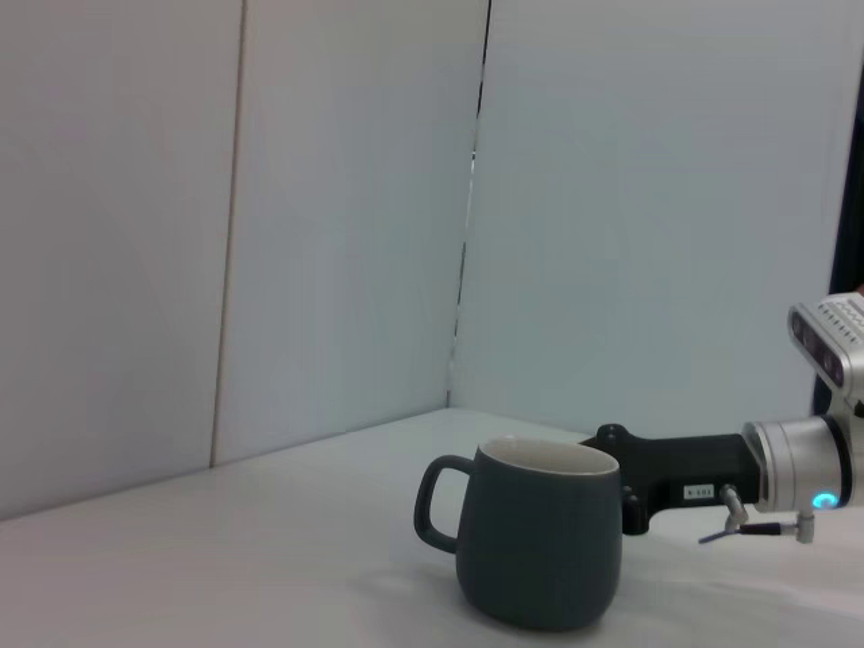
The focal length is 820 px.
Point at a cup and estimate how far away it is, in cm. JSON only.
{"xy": [535, 546], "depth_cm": 43.9}
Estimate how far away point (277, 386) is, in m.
0.730
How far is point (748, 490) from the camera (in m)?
0.495
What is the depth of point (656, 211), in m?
0.880
